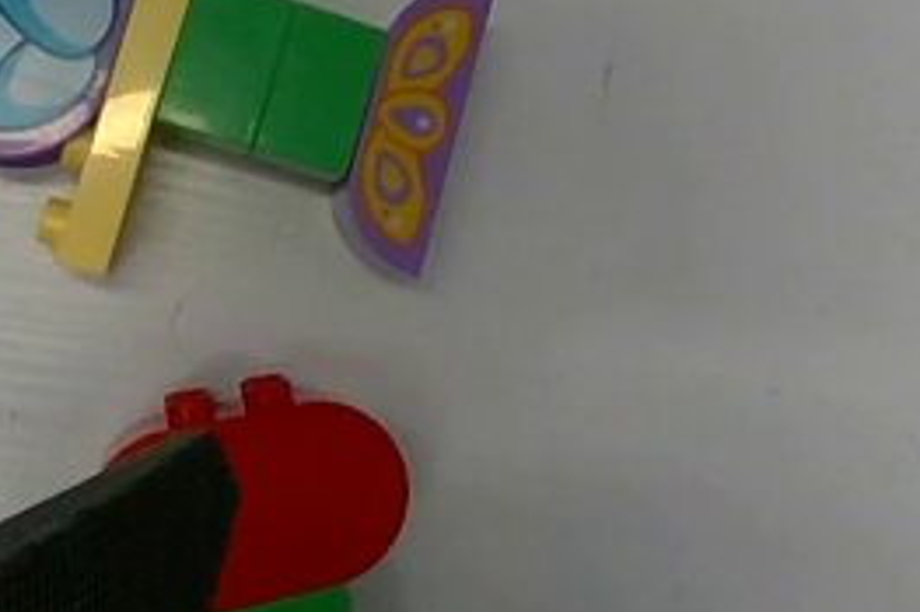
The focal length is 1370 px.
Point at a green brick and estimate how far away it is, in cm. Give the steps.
Pixel: (330, 57)
Opposite edges: (297, 168), (339, 16)
Size in pixels = √((339 - 297)² + (168 - 16)²) = 158 px
True size ≈ 3.2 cm
Depth = focal length · true size / size in pixels = 1370 · 3.2 / 158 = 27.7 cm
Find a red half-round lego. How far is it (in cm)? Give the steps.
Pixel: (323, 470)
Opposite edges: (226, 409), (343, 583)
Size in pixels = √((343 - 226)² + (583 - 409)²) = 210 px
True size ≈ 4.3 cm
Depth = focal length · true size / size in pixels = 1370 · 4.3 / 210 = 28.1 cm
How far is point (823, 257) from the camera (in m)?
0.351
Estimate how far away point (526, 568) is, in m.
0.326
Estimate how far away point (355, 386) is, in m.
0.311
